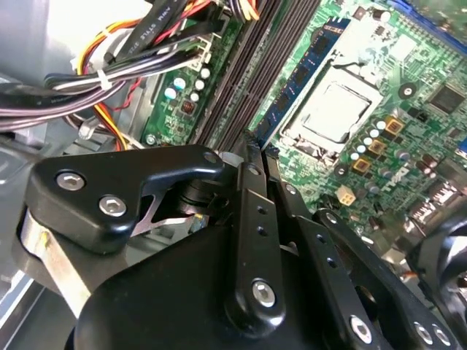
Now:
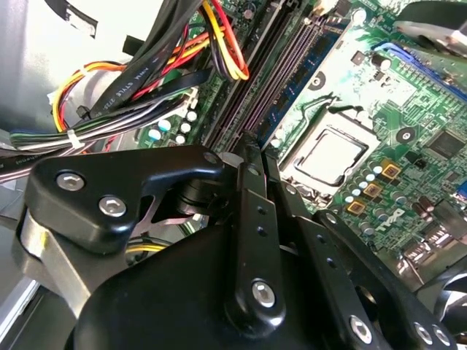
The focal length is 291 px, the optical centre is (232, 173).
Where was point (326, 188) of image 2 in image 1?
[332, 145]
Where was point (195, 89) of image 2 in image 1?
[208, 43]
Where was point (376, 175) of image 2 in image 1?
[380, 132]
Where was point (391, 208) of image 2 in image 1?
[395, 167]
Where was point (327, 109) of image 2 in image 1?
[332, 66]
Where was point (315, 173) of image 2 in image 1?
[321, 130]
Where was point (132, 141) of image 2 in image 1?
[148, 105]
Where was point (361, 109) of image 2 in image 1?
[364, 64]
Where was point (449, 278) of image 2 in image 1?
[452, 226]
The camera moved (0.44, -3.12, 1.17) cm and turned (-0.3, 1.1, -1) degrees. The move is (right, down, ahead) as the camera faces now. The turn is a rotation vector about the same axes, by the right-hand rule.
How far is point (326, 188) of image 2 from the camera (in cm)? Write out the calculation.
Match in image 1: (332, 145)
Lens distortion: small
Corrected for the turn = (332, 145) rotated by (0.3, -1.1, 1) degrees = (326, 145)
Parallax in y = 145 - 188 = -43 px
Pixels from centre = 145 - 173 = -28 px
Depth = (focal length * move down - pixels from centre * move ahead) / parallax = (291 * (-3.12) - (-28) * 1.17) / (-43) = (-907.92 - (-32.76)) / (-43) = -875.16 / (-43) = 20.4 cm
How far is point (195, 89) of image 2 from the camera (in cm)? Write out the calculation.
Match in image 1: (208, 43)
Lens distortion: small
Corrected for the turn = (208, 43) rotated by (0.3, -1.1, 1) degrees = (205, 40)
Parallax in y = 40 - 89 = -49 px
Pixels from centre = 40 - 173 = -133 px
Depth = (focal length * move down - pixels from centre * move ahead) / parallax = (291 * (-3.12) - (-133) * 1.17) / (-49) = (-907.92 - (-155.61)) / (-49) = -752.31 / (-49) = 15.4 cm
